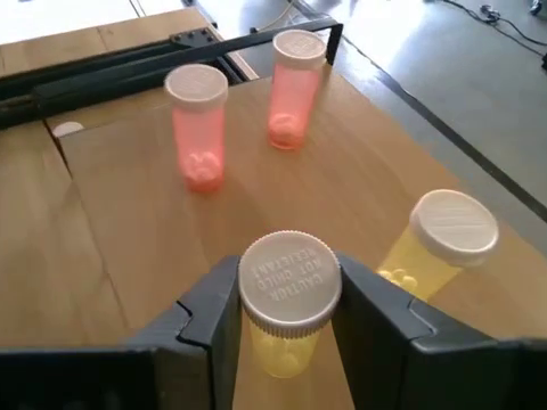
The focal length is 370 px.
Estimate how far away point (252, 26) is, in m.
2.199
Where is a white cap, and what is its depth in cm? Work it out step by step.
Pixel: (288, 271)
Edges: (290, 231), (290, 337)
Size in pixels = 337 - 231 = 106 px
Physical size ≈ 2.7 cm
Depth = focal length × physical size / size in pixels = 370 × 2.7 / 106 = 9.4 cm
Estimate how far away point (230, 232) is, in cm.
18.1
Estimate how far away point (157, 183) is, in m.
0.200
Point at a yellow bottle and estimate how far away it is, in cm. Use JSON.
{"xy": [446, 243], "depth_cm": 11.6}
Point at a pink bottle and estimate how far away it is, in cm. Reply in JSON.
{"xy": [195, 84], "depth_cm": 15.6}
